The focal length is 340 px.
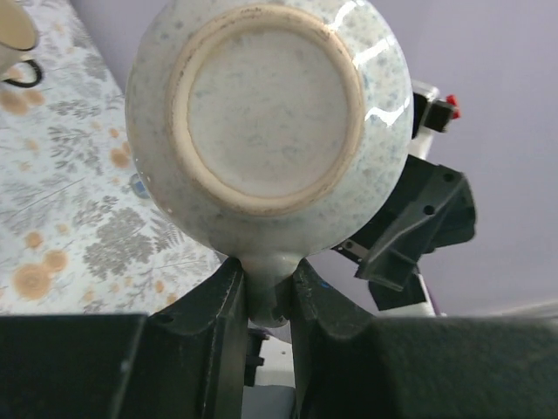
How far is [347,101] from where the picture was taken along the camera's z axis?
8.5 cm

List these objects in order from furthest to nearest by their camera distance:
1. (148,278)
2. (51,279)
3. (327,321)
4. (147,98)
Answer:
(148,278)
(51,279)
(147,98)
(327,321)

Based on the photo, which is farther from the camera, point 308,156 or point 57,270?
point 57,270

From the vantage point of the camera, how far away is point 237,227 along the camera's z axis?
0.10 meters

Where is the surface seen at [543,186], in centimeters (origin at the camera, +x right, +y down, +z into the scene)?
(49.5, -4.8, 61.5)

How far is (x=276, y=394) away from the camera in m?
0.79

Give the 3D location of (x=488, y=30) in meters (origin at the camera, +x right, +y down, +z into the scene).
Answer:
(0.353, -0.297, 0.551)

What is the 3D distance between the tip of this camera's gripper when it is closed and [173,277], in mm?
546

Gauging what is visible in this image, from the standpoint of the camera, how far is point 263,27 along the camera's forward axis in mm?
82

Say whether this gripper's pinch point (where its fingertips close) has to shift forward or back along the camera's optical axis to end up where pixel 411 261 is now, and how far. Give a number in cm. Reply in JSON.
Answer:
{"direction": "forward", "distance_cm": 10.6}

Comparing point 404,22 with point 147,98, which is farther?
point 404,22

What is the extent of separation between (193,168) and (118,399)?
0.07 metres

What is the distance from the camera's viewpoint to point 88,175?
56.5 centimetres

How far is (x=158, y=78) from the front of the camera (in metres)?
0.09

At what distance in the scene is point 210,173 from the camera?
0.302ft

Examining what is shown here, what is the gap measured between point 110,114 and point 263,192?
0.68 m

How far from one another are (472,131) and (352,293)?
0.42 metres

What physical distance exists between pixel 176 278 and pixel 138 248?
0.328 feet

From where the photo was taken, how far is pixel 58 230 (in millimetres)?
487

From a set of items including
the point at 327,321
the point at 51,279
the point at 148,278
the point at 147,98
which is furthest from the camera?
the point at 148,278

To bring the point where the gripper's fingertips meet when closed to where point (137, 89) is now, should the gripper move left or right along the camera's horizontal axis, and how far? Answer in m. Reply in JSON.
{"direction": "left", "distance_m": 0.036}

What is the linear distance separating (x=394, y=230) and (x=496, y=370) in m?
0.21

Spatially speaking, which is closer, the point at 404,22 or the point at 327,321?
the point at 327,321

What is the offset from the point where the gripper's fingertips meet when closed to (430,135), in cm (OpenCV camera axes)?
(13.6, -8.4, 14.1)

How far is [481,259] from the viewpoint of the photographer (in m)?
0.69

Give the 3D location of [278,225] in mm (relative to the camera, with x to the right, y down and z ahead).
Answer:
(2, 4, 99)
